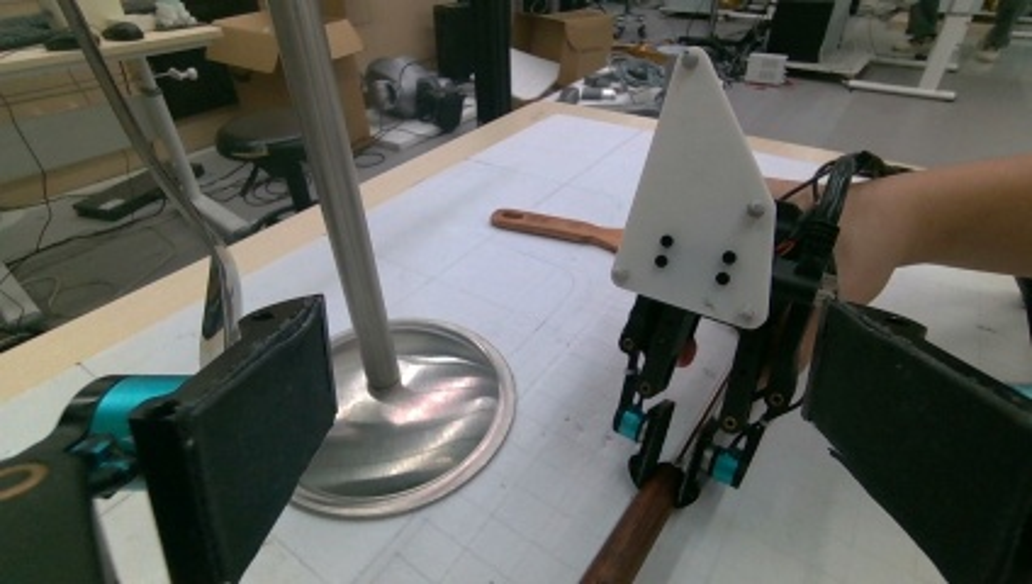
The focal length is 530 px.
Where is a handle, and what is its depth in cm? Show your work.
Position in the image: (634, 538)
Endpoints: (619, 519), (653, 542)
Span in the image = √((653 − 619)² + (542 − 519)²) = 41 px
Real span ≈ 1.7 cm
Depth = focal length × real span ÷ span in the image = 530 × 1.7 ÷ 41 = 22.0 cm
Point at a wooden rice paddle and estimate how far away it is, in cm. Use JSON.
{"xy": [548, 225], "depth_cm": 45.7}
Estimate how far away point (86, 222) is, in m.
1.851
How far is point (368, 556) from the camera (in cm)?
23.5
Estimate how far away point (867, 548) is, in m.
0.233
